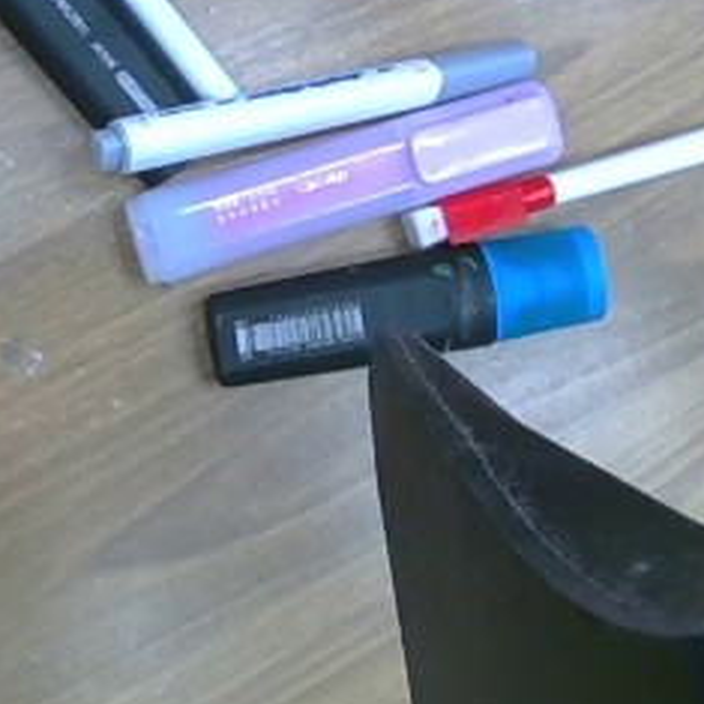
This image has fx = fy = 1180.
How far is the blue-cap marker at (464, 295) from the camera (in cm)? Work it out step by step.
Real size ≈ 10.8 cm
Opposite edges: (207, 340), (605, 271)
Size in pixels = √((605 − 207)² + (340 − 271)²) = 404 px
Distance = focal length × real size / size in pixels = 1180 × 10.8 / 404 = 31.5 cm
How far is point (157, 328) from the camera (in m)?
0.303
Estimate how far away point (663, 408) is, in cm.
33.0
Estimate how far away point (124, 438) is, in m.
0.300
